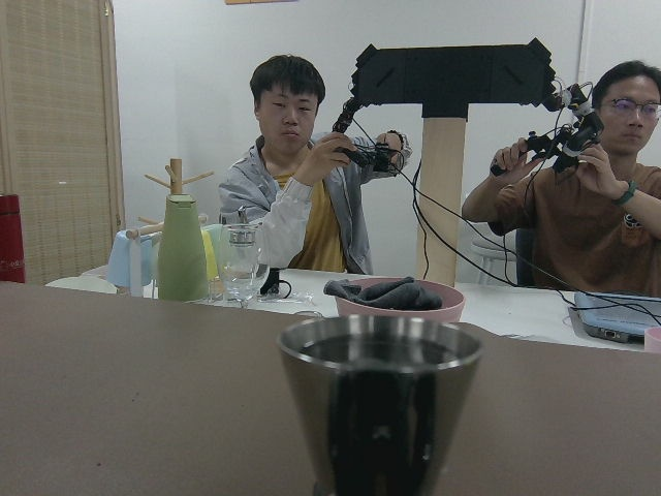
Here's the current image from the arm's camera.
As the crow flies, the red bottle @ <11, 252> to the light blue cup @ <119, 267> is 0.16 meters.
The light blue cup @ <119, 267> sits 0.79 meters from the camera.
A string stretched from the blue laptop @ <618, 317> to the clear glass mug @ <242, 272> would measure 0.66 meters.
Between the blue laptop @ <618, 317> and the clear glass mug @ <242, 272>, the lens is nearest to the clear glass mug.
